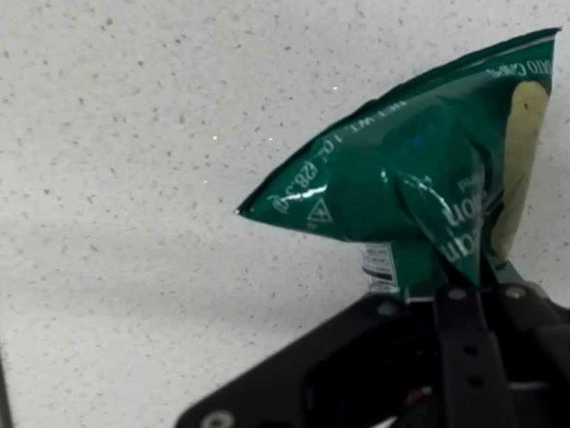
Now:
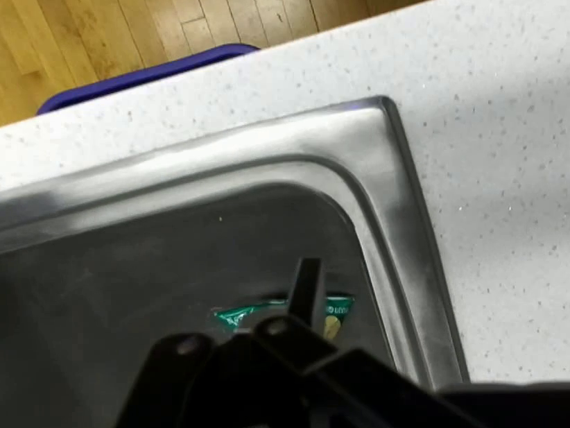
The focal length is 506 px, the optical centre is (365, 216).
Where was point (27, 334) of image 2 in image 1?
out of view
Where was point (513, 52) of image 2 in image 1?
out of view
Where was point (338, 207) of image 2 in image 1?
out of view
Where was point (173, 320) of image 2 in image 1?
out of view
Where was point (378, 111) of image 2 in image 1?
out of view
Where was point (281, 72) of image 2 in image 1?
out of view
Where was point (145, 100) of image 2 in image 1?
out of view
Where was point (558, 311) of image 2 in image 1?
[107, 123]
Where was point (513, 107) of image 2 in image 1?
out of view
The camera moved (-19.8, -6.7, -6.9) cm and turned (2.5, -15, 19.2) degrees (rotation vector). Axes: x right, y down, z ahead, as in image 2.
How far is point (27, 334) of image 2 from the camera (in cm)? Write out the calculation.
Match in image 1: out of view, so can't triangulate
Depth ≈ 50.1 cm
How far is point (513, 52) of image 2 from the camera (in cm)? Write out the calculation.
Match in image 1: out of view, so can't triangulate
Depth ≈ 29.0 cm
